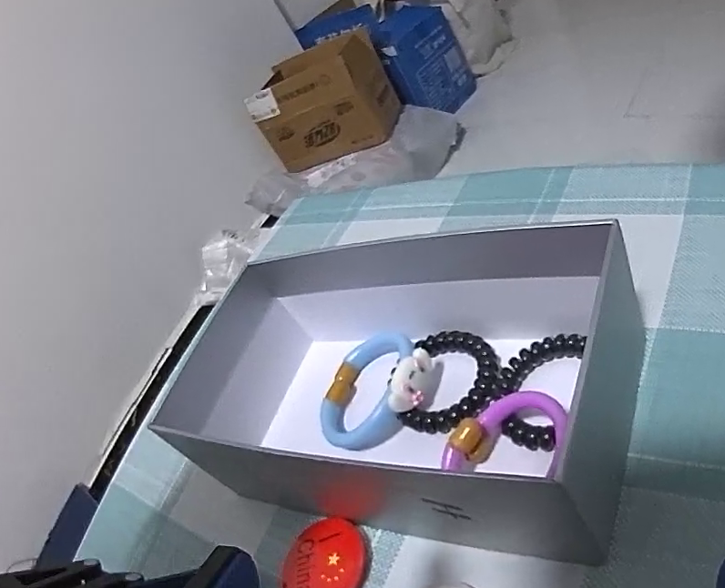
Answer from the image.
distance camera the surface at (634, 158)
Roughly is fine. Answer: It's 95 centimetres away.
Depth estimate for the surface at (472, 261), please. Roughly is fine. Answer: Looks like 21 centimetres.
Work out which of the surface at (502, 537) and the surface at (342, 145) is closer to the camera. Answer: The surface at (502, 537) is closer.
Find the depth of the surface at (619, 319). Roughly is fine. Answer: 17 centimetres from the camera.
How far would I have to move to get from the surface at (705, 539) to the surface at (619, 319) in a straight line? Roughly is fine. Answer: That's roughly 8 centimetres.
